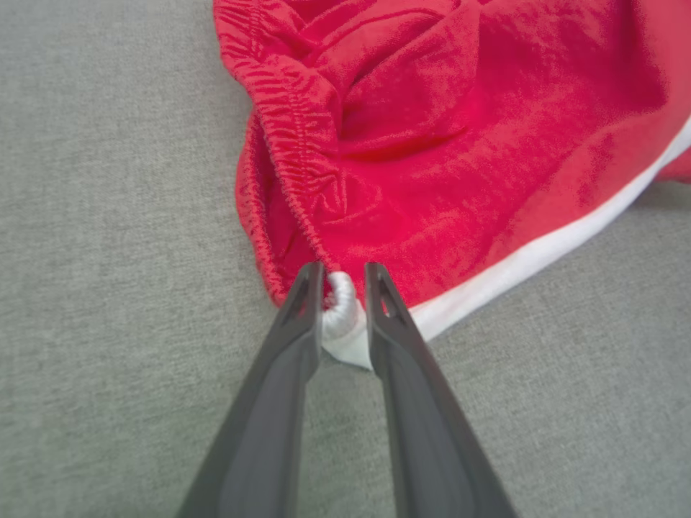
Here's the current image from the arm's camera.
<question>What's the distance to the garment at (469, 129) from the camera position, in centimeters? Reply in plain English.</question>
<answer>The garment at (469, 129) has a depth from the camera of 13.7 cm.</answer>
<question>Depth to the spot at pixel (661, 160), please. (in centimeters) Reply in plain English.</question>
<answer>The spot at pixel (661, 160) lies at roughly 11.2 cm from the camera.</answer>
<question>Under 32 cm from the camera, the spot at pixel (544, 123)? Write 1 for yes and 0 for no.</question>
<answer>1</answer>
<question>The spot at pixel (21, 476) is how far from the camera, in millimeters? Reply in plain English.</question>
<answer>The spot at pixel (21, 476) lies at roughly 101 mm from the camera.</answer>
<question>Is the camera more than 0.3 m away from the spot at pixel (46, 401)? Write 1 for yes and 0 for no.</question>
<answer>0</answer>
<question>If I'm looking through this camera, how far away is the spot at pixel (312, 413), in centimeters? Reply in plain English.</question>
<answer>The depth of the spot at pixel (312, 413) is 11.5 cm.</answer>
